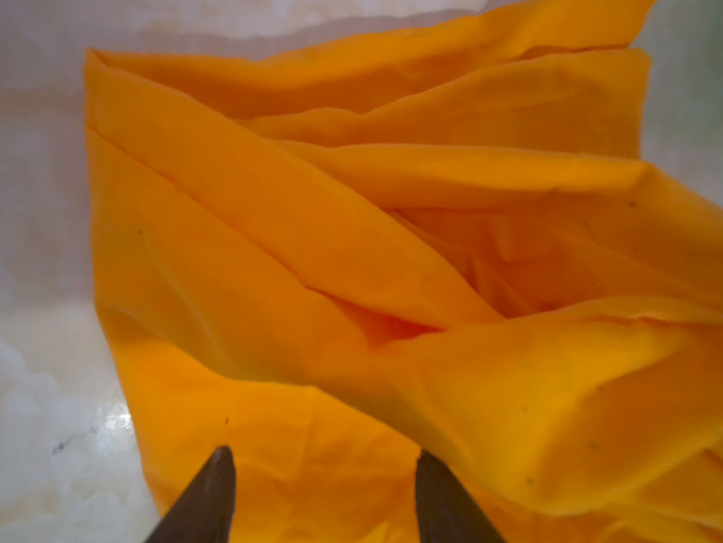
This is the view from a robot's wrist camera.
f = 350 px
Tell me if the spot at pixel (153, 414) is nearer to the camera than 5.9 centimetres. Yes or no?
No
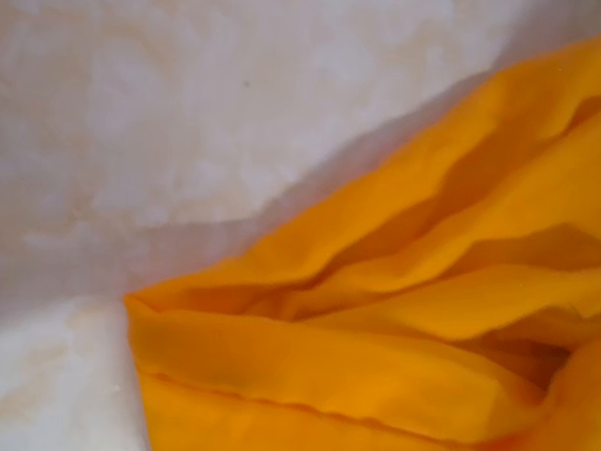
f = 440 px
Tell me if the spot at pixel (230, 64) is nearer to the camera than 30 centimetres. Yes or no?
Yes
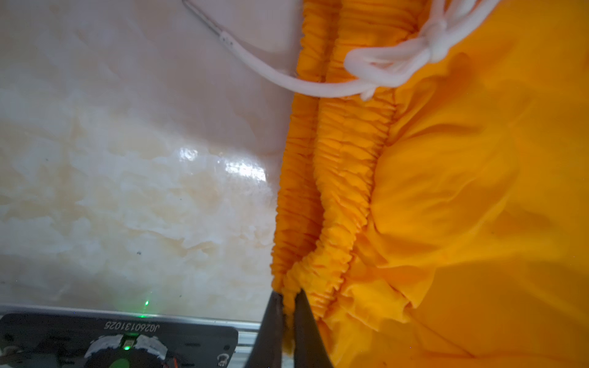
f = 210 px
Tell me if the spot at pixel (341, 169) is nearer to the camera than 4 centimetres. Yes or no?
No
